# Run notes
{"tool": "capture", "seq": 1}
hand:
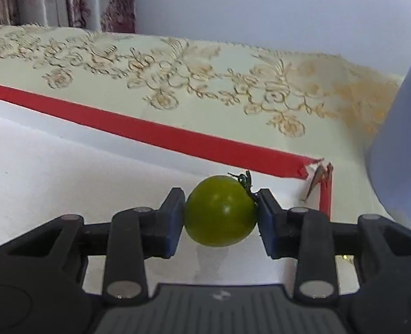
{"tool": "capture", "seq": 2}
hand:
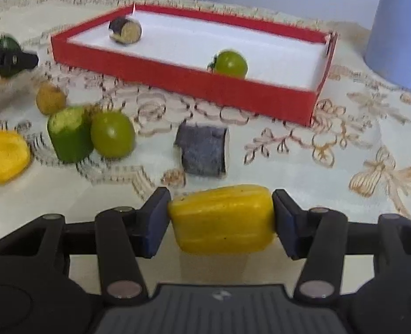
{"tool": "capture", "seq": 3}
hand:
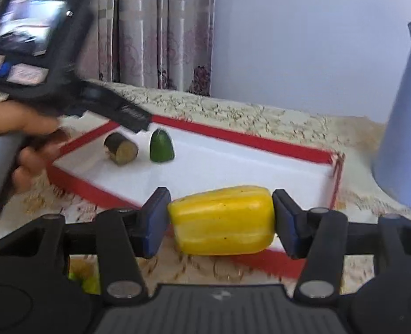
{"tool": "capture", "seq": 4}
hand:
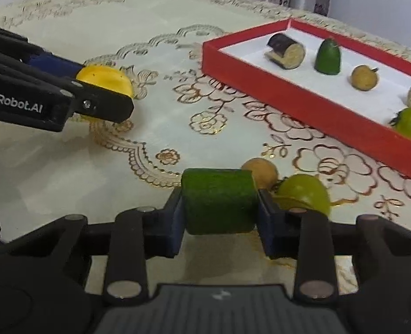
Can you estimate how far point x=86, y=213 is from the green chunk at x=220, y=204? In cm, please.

10.4

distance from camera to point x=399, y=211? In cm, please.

20.6

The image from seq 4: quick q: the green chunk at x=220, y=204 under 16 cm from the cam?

yes

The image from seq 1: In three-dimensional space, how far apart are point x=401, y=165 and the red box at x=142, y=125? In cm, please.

19.3

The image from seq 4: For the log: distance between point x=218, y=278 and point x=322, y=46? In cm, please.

29.4

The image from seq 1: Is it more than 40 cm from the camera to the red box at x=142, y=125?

no

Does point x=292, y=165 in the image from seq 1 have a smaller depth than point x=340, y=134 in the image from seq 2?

yes

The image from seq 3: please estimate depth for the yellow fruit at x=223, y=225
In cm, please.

12.5

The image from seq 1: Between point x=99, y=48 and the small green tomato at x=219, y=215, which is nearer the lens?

small green tomato at x=219, y=215

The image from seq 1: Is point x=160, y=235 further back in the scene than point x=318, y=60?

no

